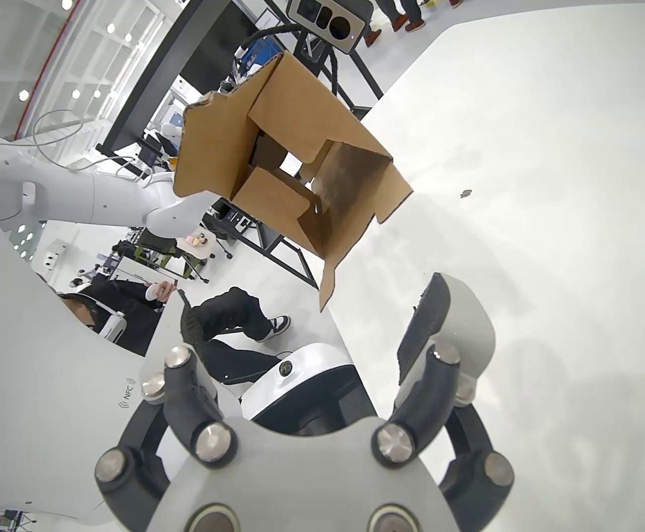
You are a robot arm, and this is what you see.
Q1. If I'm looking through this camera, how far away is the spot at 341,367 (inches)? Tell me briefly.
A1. Around 23.5in.

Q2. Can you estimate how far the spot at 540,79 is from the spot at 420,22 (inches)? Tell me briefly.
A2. 109.7in or so.

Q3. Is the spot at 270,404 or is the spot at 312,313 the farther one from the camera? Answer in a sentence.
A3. The spot at 312,313 is deeper.

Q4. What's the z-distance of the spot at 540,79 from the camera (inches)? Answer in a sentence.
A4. The depth is 11.4in.

